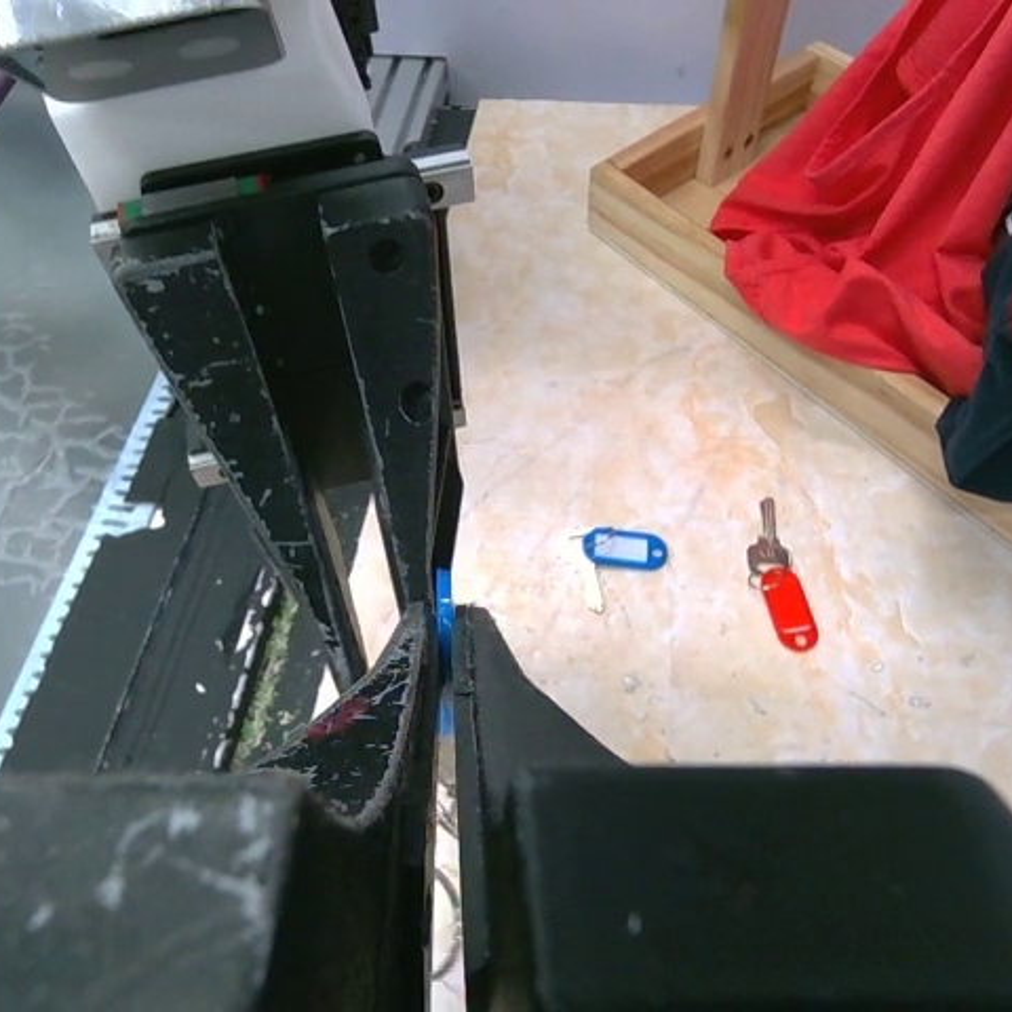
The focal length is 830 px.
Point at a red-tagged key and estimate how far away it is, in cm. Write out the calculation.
Pixel: (787, 606)
Edges: (774, 568), (804, 651)
Span in the image = sqrt((804 - 774)^2 + (651 - 568)^2) = 88 px
Physical span: about 4.8 cm
Distance = focal length * physical span / span in the image = 830 * 4.8 / 88 = 45.3 cm
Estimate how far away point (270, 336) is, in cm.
18.5
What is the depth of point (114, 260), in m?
0.154
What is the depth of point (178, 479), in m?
0.516
